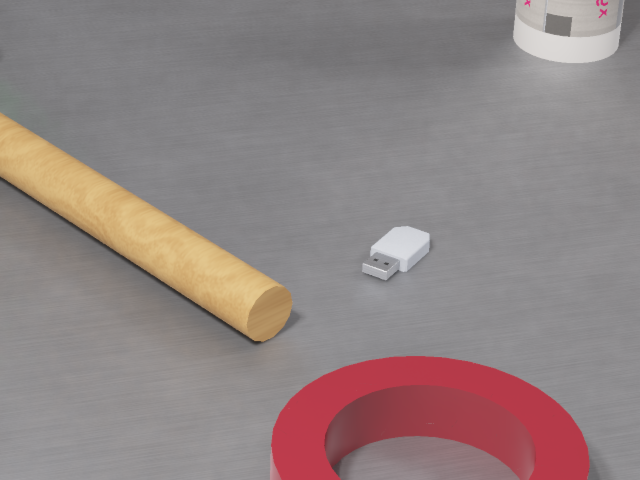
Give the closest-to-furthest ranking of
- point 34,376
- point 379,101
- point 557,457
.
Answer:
1. point 557,457
2. point 34,376
3. point 379,101

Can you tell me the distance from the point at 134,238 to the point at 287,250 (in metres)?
0.07

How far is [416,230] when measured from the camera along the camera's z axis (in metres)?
0.86

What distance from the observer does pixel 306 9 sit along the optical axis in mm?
1072

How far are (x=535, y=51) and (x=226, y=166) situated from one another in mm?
204

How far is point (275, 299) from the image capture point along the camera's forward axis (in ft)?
2.59

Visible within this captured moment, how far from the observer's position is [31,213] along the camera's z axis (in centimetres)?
87.6

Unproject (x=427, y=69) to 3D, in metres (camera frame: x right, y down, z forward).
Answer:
(0.056, -0.088, 1.015)

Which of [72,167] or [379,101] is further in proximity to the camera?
[379,101]

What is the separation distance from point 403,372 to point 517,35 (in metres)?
0.35

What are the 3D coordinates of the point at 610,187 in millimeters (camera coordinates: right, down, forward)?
(136, -25, 916)

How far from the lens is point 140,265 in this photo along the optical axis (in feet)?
2.72

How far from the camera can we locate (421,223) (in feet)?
2.89

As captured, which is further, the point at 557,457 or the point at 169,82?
the point at 169,82

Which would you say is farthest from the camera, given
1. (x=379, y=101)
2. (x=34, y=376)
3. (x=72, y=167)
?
(x=379, y=101)

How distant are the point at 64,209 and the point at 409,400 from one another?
0.663ft

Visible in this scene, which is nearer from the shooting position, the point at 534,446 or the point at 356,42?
the point at 534,446

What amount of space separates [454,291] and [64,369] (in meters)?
0.17

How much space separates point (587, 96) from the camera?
995 millimetres

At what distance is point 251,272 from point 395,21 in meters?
0.31

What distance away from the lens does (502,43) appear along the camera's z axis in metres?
1.04

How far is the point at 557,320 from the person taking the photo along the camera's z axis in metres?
0.82

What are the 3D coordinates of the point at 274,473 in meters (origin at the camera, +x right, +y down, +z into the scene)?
(-0.016, 0.082, 0.691)
